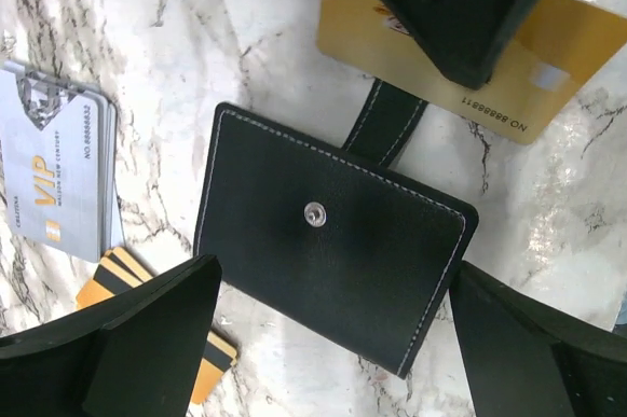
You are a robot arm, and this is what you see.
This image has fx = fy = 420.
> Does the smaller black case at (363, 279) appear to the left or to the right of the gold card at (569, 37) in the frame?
Left.
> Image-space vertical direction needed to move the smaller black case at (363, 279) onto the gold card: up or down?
Up.
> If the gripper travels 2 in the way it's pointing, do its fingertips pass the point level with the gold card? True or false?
True.
